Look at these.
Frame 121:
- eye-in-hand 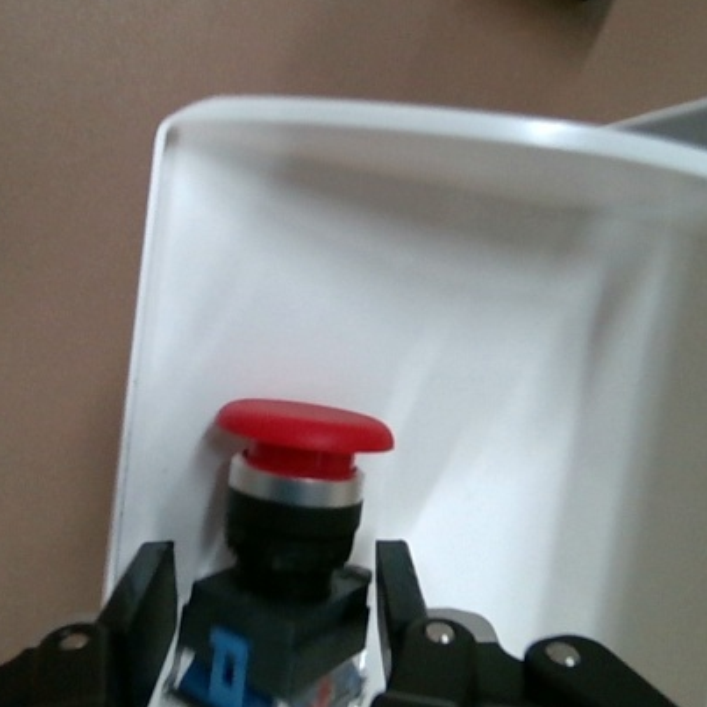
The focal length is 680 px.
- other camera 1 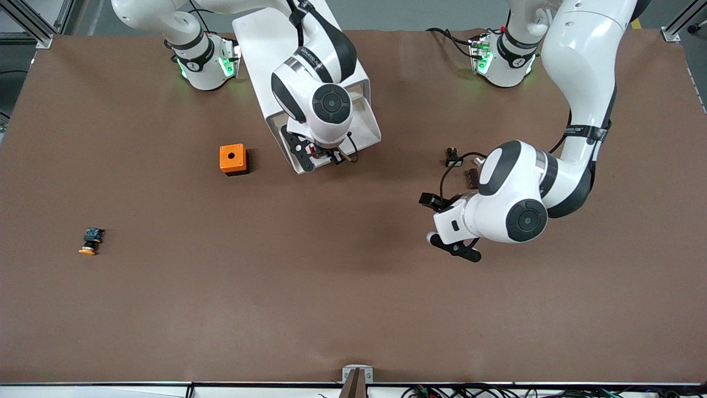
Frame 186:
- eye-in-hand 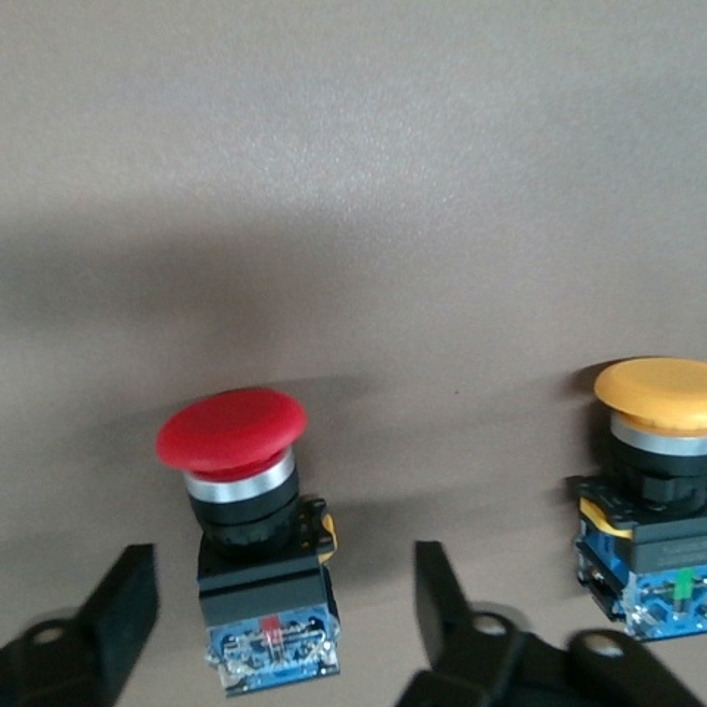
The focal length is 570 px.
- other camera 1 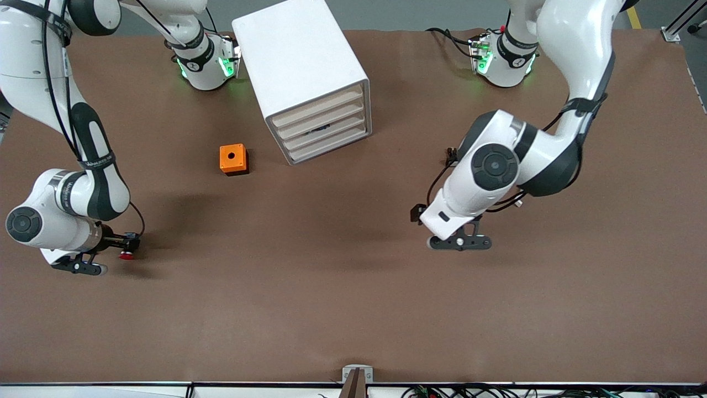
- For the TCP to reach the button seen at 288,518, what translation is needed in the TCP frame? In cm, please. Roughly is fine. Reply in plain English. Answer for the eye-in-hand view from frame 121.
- For the jaws to reach the button seen at 288,518, they need to travel 0 cm to the right, 2 cm up and 2 cm back.
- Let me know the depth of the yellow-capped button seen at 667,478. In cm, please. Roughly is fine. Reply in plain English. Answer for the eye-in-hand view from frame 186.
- The distance between the lens and the yellow-capped button seen at 667,478 is 15 cm.
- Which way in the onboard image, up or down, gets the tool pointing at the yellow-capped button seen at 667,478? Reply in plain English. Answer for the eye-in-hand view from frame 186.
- In image space, the end effector points at the yellow-capped button seen at 667,478 after moving up.
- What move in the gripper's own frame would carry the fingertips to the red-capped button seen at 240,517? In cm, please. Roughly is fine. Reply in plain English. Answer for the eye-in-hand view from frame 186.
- In gripper coordinates, the offset from the fingertips to the red-capped button seen at 240,517 is 1 cm to the left, 2 cm up and 2 cm back.
